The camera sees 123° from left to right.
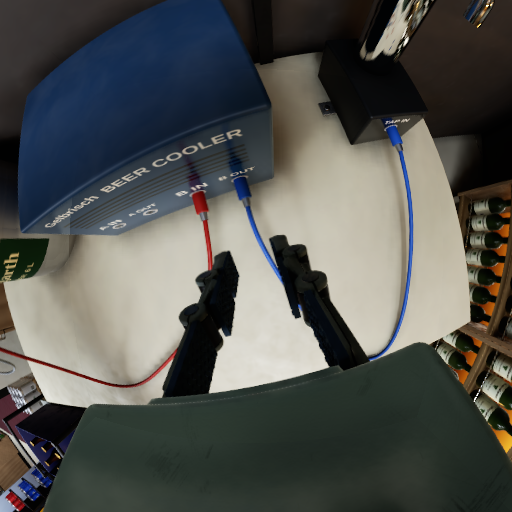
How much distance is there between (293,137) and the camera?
31.7 cm

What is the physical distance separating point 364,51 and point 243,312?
38.7cm

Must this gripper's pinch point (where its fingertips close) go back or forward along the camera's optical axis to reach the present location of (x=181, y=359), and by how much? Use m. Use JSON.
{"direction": "back", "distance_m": 0.085}

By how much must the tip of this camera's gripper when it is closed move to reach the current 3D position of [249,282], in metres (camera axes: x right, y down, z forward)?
(-0.008, 0.028, 0.164)

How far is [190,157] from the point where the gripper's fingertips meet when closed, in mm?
104

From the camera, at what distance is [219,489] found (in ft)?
0.082

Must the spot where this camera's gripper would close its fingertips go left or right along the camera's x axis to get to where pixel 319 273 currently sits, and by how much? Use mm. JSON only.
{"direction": "right", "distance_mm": 32}

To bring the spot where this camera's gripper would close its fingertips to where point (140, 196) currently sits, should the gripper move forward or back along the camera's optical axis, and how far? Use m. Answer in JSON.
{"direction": "forward", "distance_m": 0.052}

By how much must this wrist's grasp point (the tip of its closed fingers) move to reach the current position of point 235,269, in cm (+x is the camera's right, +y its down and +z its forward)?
(-1.5, 0.1, 1.6)

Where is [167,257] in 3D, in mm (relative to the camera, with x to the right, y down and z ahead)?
(-133, 2, 342)

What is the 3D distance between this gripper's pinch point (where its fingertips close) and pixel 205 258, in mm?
182

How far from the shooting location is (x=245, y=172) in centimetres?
26.0

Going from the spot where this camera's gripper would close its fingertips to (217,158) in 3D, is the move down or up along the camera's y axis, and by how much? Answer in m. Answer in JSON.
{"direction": "up", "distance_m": 0.096}

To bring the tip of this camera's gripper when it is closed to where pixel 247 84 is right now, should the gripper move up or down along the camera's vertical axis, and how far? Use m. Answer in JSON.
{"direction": "up", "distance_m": 0.127}

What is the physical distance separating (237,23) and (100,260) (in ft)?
1.445

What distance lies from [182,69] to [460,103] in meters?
1.044

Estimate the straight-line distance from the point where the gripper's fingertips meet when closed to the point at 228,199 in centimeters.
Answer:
18.7

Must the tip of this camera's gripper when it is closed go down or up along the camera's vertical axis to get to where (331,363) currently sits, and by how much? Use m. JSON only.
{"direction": "down", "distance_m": 0.029}

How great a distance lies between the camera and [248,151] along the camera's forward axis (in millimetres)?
202

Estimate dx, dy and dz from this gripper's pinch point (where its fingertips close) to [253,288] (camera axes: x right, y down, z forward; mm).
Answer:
(-2, 37, 164)
